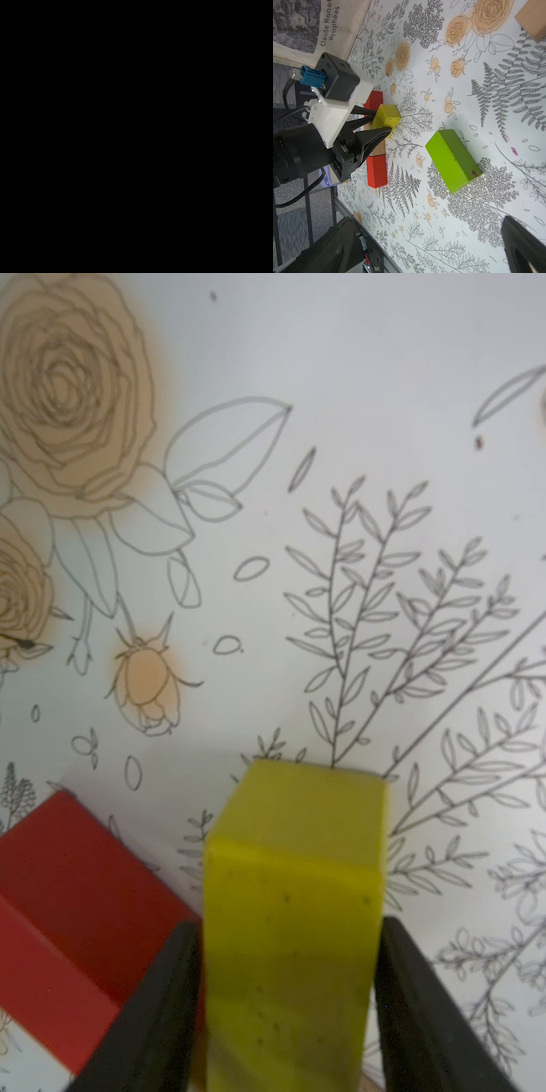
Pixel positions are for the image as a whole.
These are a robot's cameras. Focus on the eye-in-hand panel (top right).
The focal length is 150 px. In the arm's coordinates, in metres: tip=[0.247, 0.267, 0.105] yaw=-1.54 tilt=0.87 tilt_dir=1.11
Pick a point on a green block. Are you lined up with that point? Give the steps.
Green block: pixel (452, 160)
Where the gripper would land, going straight down: (492, 183)
Gap right in the image ≈ -0.029 m
Gap up in the image ≈ 0.022 m
Image right, in the arm's axes = (cos(yaw), sin(yaw)) = (cos(-1.54), sin(-1.54)) = (0.031, -1.000)
Image up, in the arm's axes = (-sin(yaw), cos(yaw)) = (1.000, 0.031)
Move = gap right · image right + gap up · image up = -0.029 · (0.031, -1.000) + 0.022 · (1.000, 0.031) = (0.021, 0.030) m
Target = tip + move = (0.247, 0.267) + (0.021, 0.030) = (0.268, 0.297) m
Distance to move = √(0.021² + 0.030²) = 0.037 m
Lined up (within 0.02 m)? 0.037 ≥ 0.02, so no
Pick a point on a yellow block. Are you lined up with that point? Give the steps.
Yellow block: pixel (386, 115)
Where the gripper would land, going straight down: (492, 183)
Gap right in the image ≈ -0.169 m
Gap up in the image ≈ 0.069 m
Image right, in the arm's axes = (cos(yaw), sin(yaw)) = (cos(-1.54), sin(-1.54)) = (0.031, -1.000)
Image up, in the arm's axes = (-sin(yaw), cos(yaw)) = (1.000, 0.031)
Move = gap right · image right + gap up · image up = -0.169 · (0.031, -1.000) + 0.069 · (1.000, 0.031) = (0.064, 0.171) m
Target = tip + move = (0.247, 0.267) + (0.064, 0.171) = (0.311, 0.438) m
Distance to move = √(0.064² + 0.171²) = 0.183 m
Lined up (within 0.02 m)? 0.183 ≥ 0.02, so no
